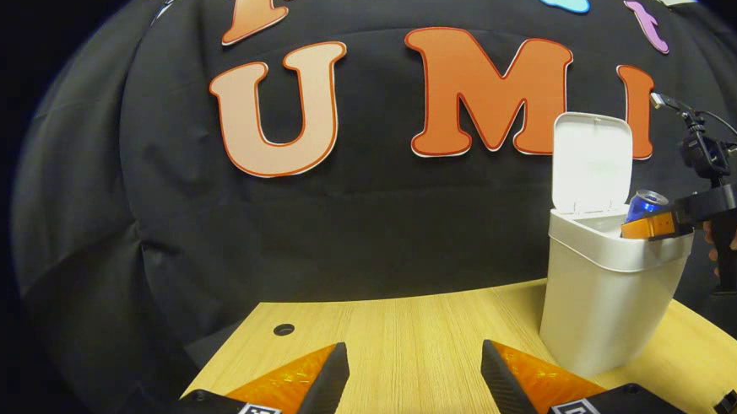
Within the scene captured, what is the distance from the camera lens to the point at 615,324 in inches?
8.65

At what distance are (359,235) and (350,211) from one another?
66 millimetres

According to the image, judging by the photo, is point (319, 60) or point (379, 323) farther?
point (379, 323)

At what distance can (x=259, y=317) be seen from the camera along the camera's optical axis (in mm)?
632

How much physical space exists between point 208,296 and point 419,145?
0.69 metres

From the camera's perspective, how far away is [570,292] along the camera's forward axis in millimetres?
311

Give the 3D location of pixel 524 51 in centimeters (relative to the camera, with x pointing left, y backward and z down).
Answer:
(-29.6, -40.0, -37.7)

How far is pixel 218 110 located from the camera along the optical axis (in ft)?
1.62

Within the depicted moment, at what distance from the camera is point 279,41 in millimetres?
435

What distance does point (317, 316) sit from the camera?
621 mm

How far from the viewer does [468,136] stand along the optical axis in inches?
18.96

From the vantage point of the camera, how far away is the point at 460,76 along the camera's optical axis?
1.430 feet

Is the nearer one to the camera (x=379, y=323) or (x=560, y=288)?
(x=560, y=288)

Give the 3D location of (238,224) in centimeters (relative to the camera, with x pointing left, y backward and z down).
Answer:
(30.8, -58.5, 4.0)

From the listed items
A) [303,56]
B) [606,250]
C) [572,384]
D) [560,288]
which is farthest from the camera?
[303,56]

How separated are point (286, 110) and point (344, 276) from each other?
17.33 inches

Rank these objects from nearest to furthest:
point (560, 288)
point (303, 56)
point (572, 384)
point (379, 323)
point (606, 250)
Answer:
point (572, 384), point (606, 250), point (560, 288), point (303, 56), point (379, 323)

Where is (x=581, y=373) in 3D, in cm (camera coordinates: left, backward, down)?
(-33.8, -25.5, 30.7)

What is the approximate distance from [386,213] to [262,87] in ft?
1.31

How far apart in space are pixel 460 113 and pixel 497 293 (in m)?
0.51

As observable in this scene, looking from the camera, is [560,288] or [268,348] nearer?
[560,288]

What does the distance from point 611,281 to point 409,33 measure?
0.57m

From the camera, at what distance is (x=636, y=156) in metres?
0.43
